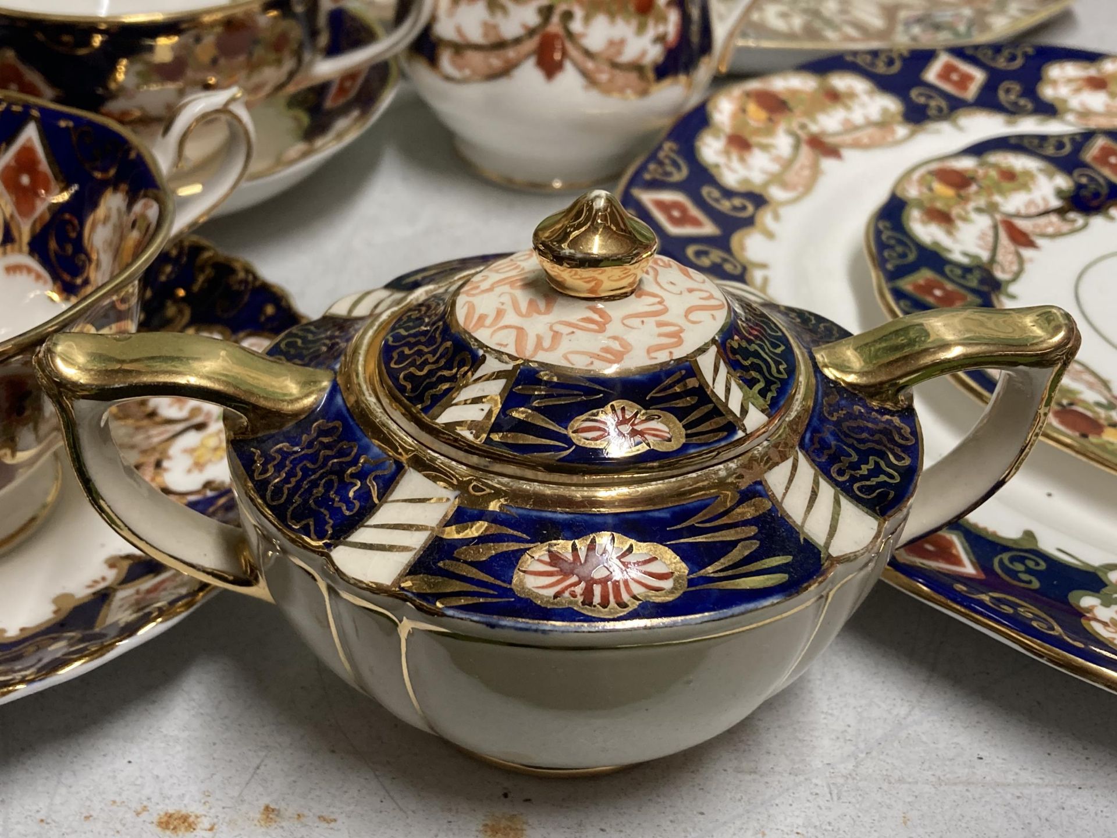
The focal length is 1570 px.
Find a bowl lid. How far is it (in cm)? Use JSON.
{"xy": [586, 358], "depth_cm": 27.0}
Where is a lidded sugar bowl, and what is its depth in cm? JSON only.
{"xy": [561, 480], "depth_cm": 26.3}
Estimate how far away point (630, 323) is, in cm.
27.6
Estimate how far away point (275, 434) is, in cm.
28.2
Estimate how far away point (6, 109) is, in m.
0.385
